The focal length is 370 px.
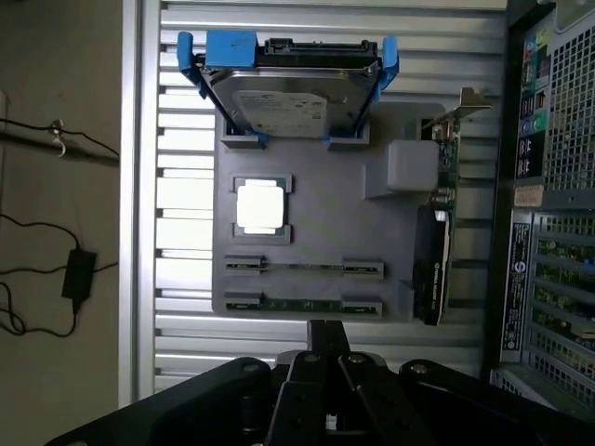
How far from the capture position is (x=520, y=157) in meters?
0.32

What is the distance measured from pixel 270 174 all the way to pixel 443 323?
8.72 inches

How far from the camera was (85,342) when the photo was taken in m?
1.25

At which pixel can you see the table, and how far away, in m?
[185,102], 0.356 m

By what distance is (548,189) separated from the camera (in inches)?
11.00

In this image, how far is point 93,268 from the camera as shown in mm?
1222

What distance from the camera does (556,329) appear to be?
292 millimetres

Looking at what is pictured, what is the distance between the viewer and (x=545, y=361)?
0.31m

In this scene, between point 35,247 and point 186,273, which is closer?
point 186,273

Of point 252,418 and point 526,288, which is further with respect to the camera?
point 526,288

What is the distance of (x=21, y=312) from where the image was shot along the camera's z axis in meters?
1.25

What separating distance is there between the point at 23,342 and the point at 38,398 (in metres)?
0.20

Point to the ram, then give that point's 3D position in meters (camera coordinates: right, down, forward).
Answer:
(303, 304), at (0.007, 0.073, 0.348)

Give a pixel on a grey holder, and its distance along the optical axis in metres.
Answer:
(316,217), 0.346 metres

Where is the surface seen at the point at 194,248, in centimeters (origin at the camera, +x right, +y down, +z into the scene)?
(-10.0, 2.1, 36.1)

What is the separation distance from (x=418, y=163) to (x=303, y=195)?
0.15 m

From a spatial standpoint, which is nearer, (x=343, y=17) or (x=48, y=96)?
(x=343, y=17)

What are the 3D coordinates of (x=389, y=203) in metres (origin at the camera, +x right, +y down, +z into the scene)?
(0.087, -0.022, 0.344)

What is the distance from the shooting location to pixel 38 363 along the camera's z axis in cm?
126.4

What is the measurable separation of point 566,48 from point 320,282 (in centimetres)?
26.8
